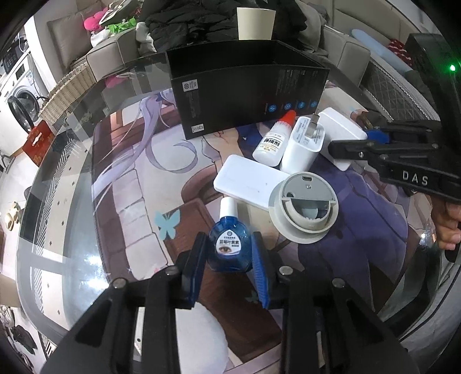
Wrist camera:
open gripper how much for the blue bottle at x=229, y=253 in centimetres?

2.8

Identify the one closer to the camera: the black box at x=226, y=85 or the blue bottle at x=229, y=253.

blue bottle

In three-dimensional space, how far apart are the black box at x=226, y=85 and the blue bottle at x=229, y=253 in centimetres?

13.7

